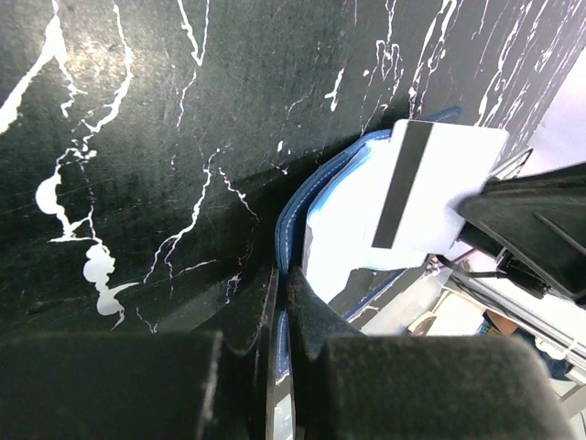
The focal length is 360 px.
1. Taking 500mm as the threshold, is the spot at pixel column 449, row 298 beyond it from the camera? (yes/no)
Yes.
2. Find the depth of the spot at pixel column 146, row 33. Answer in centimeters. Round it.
8
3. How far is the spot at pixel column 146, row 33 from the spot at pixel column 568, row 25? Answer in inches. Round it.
18
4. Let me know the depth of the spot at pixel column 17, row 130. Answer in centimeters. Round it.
7
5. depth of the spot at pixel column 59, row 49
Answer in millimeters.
67
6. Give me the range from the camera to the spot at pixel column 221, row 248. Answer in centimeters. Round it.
14
